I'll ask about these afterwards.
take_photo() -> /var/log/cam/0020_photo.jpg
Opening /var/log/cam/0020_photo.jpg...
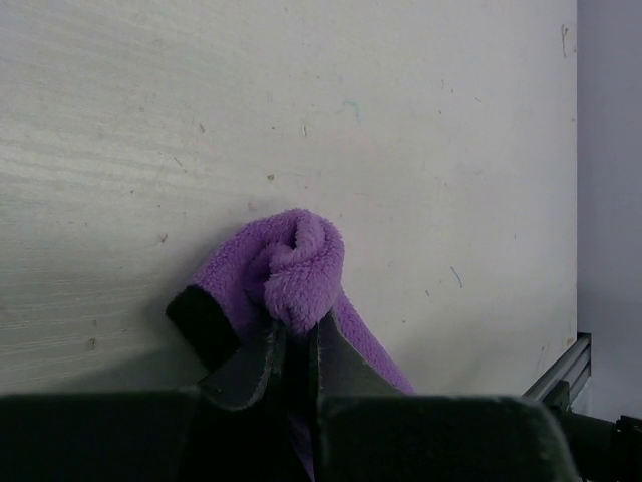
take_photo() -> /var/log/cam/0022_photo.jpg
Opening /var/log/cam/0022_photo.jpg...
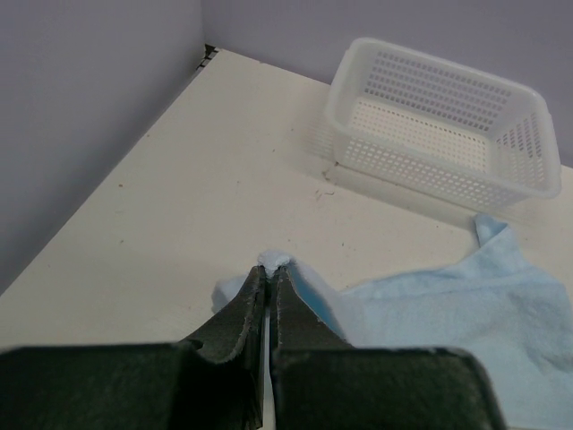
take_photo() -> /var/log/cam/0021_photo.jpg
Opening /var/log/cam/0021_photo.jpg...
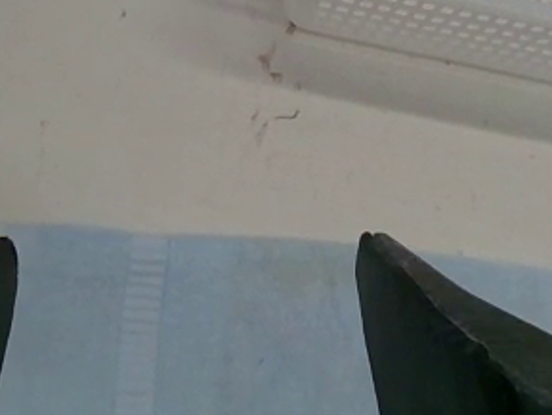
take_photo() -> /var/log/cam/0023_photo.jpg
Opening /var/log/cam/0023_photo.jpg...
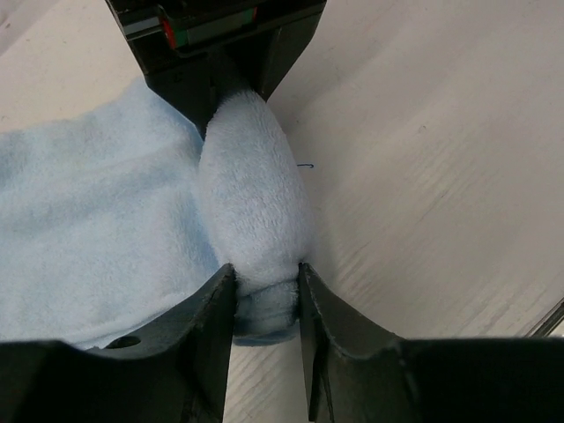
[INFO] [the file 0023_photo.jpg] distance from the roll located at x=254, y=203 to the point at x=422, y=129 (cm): 10
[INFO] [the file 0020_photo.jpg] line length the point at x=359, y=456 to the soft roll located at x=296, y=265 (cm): 9
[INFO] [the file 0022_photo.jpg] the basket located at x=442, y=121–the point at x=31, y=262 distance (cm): 70
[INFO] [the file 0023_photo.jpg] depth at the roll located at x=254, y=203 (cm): 15
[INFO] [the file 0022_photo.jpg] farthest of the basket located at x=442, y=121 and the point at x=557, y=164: basket located at x=442, y=121
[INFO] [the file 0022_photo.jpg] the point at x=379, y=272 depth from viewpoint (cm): 48
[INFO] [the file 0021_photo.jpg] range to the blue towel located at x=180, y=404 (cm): 37
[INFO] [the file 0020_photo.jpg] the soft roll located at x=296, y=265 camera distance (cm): 12
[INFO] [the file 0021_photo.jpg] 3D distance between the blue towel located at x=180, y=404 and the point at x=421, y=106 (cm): 23
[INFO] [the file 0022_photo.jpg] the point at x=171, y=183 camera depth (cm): 52
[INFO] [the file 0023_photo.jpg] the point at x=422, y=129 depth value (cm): 18
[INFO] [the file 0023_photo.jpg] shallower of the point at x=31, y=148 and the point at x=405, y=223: point at x=405, y=223
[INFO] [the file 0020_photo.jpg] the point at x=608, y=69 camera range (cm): 62
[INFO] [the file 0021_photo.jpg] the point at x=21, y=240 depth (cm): 38
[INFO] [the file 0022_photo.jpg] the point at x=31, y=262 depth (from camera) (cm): 42
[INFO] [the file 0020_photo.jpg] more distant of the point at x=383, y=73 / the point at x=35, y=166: point at x=383, y=73
